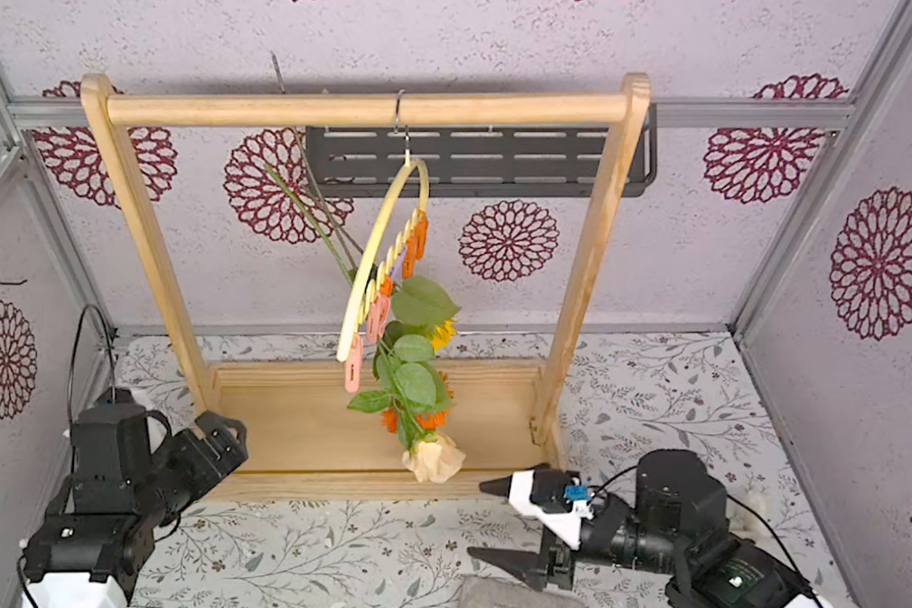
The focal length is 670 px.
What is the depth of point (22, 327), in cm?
102.4
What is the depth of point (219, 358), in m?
1.201
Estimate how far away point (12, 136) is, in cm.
95.6
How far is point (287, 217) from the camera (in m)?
1.110
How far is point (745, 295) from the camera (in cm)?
122.4
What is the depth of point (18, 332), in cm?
101.4
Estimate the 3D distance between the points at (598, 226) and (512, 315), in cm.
53.1
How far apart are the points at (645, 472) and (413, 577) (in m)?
0.455
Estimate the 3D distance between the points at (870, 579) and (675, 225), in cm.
60.9
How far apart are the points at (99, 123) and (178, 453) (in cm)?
32.9
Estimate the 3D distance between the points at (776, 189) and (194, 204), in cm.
93.0
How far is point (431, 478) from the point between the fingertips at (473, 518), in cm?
14.7
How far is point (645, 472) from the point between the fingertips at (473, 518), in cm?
18.6
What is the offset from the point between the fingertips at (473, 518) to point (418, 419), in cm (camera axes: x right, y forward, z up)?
-4.9, 15.8, 9.5
